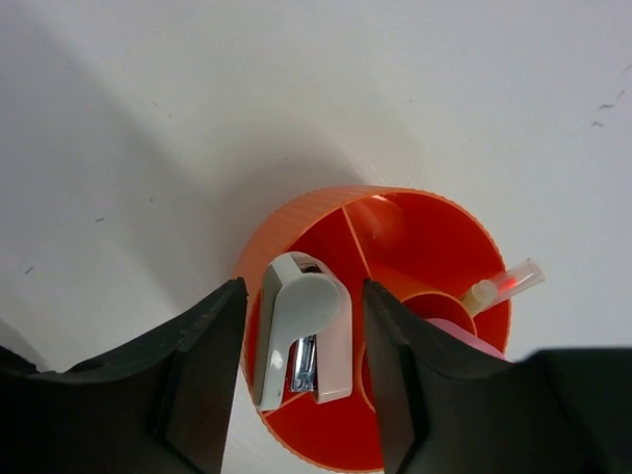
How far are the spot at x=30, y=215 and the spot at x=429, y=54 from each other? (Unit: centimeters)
27.3 cm

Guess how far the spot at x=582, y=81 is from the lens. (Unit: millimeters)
Maybe 337 mm.

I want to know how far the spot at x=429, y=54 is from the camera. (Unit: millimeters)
Depth: 288 mm.

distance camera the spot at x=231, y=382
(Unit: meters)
Roughly 0.124 m from the viewpoint.

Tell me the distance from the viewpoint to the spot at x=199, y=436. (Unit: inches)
Somewhere near 3.6 in.

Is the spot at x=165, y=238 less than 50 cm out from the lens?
Yes

